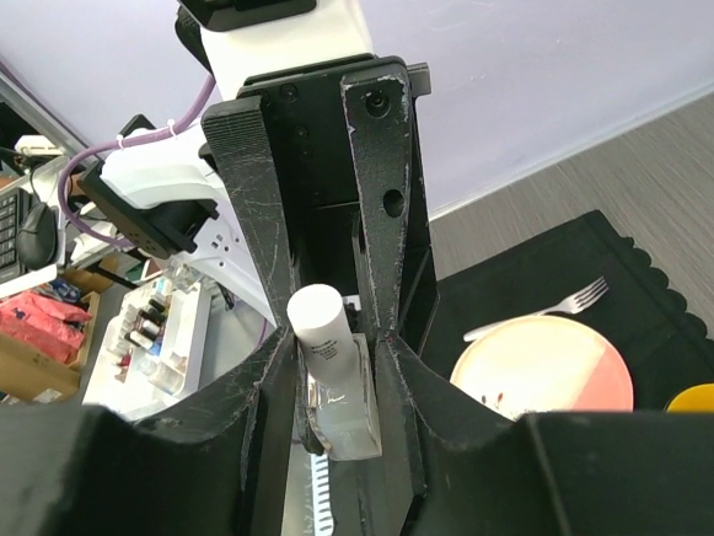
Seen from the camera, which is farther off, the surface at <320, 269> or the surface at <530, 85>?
surface at <530, 85>
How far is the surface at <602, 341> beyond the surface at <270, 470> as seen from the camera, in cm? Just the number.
48.6
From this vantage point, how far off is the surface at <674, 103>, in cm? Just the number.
76.4
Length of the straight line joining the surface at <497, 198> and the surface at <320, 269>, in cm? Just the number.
66.9
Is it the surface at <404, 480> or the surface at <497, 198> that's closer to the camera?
surface at <404, 480>
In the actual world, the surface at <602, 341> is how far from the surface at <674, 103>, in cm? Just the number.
44.2
